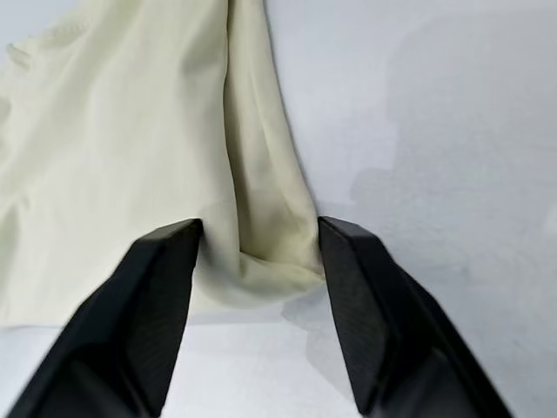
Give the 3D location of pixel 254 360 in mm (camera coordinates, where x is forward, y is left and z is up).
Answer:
(114, 10, -61)

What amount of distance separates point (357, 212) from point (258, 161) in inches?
1.69

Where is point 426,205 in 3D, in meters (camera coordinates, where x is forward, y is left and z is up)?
(0.089, -0.050, 0.005)

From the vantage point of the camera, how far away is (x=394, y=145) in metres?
0.095

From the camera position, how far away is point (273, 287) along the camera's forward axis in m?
0.098

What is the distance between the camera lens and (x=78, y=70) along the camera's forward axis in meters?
0.165

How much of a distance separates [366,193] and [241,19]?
0.095 meters

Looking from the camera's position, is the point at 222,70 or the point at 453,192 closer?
the point at 453,192

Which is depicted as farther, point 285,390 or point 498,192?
point 285,390

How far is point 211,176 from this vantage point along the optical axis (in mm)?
104

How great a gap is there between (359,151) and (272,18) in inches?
2.96

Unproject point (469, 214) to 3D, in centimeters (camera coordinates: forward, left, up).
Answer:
(8.4, -6.0, 0.2)

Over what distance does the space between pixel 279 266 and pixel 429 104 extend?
7.7cm

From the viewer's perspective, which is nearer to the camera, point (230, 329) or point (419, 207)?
point (419, 207)

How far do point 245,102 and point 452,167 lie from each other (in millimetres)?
81

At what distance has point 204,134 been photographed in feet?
0.357

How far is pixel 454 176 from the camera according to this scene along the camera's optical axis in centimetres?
8.6

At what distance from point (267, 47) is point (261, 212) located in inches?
2.88

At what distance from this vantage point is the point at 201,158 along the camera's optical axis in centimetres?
10.7

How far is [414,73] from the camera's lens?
0.304ft

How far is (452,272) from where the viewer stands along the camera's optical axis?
84 millimetres
